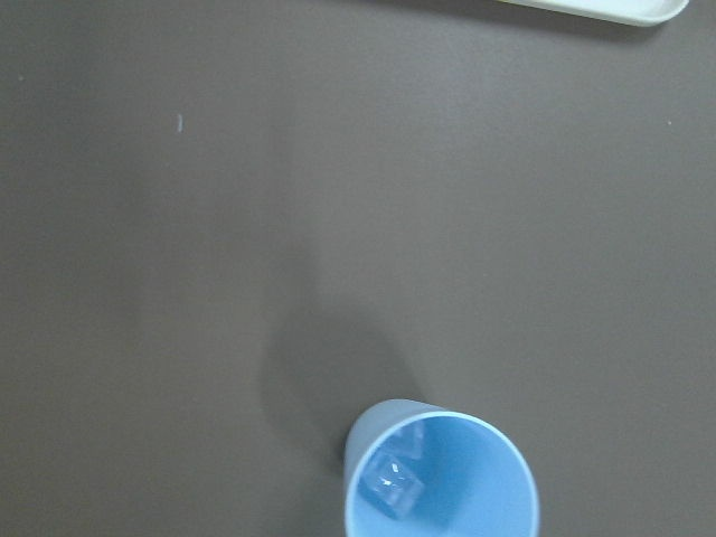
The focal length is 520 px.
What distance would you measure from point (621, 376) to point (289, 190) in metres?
0.218

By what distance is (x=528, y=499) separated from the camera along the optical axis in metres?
0.209

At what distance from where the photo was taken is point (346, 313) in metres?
0.283

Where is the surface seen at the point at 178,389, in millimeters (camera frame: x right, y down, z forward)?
(-93, 61, 269)

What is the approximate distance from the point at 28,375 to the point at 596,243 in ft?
1.035

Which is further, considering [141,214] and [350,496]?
[141,214]

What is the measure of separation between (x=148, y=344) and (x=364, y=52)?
0.197 m

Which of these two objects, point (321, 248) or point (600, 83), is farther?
point (600, 83)

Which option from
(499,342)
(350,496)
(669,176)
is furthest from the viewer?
(669,176)

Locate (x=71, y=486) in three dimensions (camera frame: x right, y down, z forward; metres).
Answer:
(-0.144, 0.107, 0.259)

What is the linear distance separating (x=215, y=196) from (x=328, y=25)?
4.52 inches

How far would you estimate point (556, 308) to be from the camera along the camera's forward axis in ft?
0.983

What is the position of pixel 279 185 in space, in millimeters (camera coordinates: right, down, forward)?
(-43, -47, 282)

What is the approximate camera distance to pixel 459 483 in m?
0.262

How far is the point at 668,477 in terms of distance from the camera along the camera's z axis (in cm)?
30.3

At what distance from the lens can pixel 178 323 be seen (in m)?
0.271

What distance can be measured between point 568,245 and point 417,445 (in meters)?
0.143

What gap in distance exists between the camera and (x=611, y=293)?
0.999ft

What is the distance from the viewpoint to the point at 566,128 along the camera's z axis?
0.306 meters

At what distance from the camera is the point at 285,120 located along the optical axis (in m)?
0.284

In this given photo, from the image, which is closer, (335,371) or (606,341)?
(335,371)

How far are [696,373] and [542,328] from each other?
0.333ft

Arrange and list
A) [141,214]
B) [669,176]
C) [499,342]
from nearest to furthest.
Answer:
[141,214] → [499,342] → [669,176]
